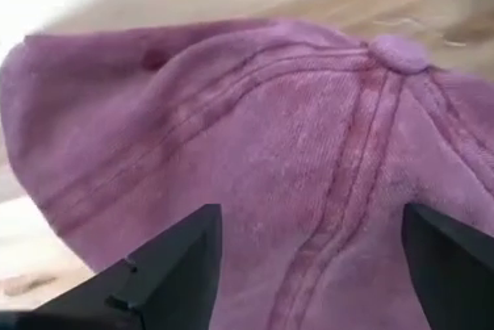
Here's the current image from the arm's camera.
<question>Would the horizontal pixel coordinate of the centre be larger than that of the top button at (401,54)?</question>
<answer>no</answer>
<question>If you trim the photo inward from its right edge, which gets cut off first, the top button at (401,54) or the maroon hat?</question>
<answer>the top button</answer>
